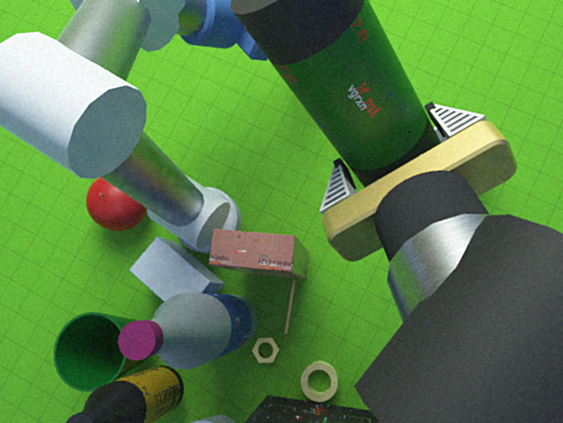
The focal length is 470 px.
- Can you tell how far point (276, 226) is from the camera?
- 69 cm from the camera.
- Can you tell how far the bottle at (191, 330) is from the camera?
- 45 cm from the camera.
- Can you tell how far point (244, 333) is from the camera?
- 59 cm from the camera.
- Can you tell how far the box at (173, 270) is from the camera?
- 62 cm from the camera.
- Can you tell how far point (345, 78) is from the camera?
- 30 cm from the camera.
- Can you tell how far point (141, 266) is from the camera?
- 63 cm from the camera.
